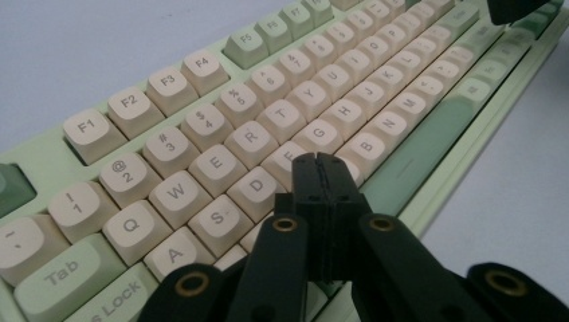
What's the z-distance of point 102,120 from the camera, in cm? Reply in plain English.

Point 102,120 is at a depth of 11.8 centimetres.

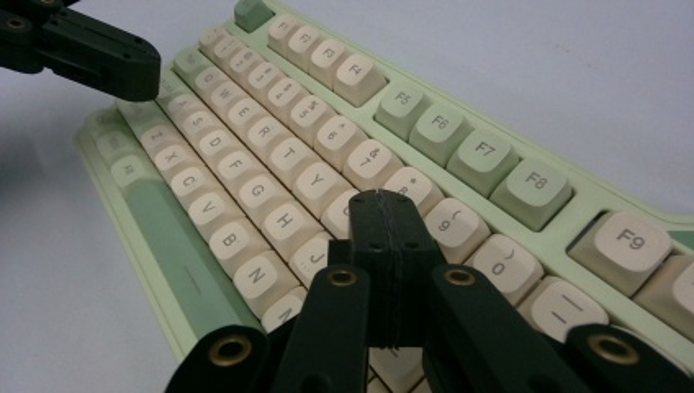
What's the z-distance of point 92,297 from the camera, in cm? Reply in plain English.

Point 92,297 is at a depth of 16.2 centimetres.

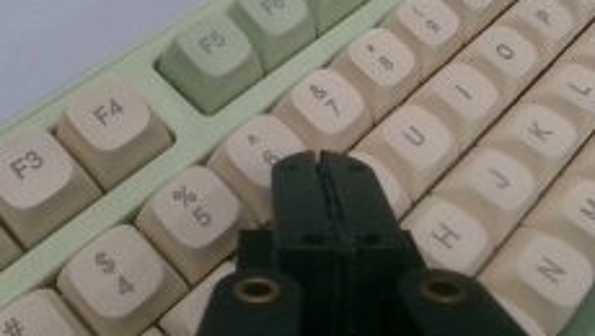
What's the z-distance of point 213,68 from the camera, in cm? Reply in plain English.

Point 213,68 is at a depth of 12.2 centimetres.

